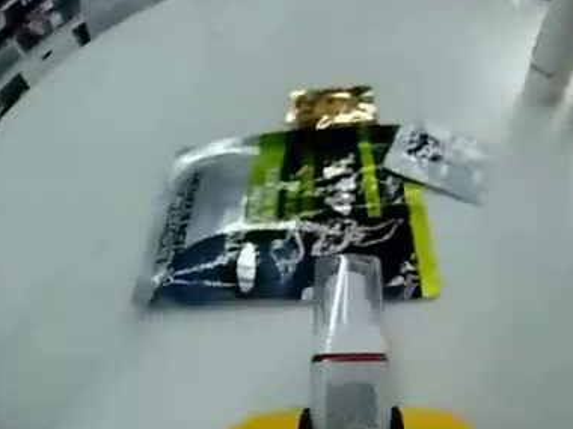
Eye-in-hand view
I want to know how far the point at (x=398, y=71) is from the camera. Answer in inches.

9.8 in

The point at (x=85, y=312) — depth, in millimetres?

163 mm

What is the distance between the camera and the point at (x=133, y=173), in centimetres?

22.5 cm

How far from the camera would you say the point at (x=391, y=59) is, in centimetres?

26.5 cm

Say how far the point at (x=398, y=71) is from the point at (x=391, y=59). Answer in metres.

0.025 m

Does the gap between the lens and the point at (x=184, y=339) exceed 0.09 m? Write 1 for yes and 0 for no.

1

